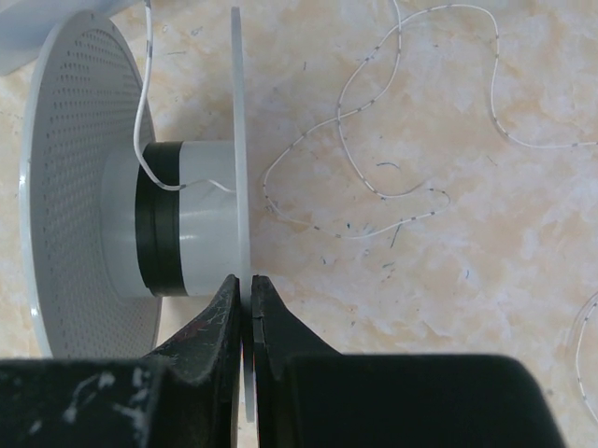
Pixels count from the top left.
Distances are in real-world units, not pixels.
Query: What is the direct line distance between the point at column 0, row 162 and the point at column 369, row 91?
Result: 297 mm.
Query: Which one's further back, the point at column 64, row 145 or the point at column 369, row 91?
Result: The point at column 369, row 91.
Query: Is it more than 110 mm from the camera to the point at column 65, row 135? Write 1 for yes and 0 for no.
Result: 1
